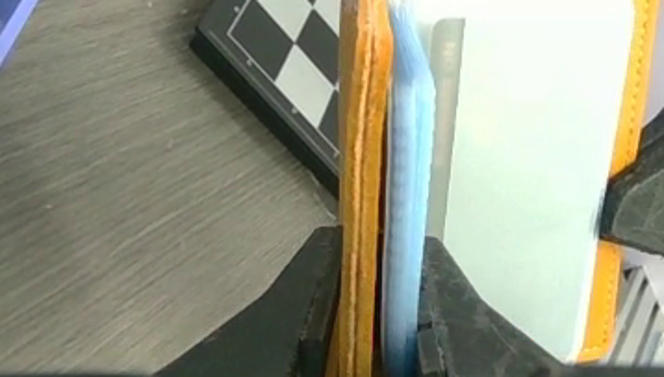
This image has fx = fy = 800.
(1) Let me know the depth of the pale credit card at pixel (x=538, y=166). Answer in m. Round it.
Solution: Roughly 0.18 metres.
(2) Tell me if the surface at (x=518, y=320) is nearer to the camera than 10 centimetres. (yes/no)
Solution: No.
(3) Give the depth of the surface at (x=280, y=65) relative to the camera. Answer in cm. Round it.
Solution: The surface at (x=280, y=65) sits about 43 centimetres away.
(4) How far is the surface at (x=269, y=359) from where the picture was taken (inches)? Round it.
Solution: The surface at (x=269, y=359) sits about 3 inches away.
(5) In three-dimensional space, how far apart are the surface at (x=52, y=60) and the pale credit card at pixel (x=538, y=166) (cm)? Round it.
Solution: Somewhere around 24 centimetres.
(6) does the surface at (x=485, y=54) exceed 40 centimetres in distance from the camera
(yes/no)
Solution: No.
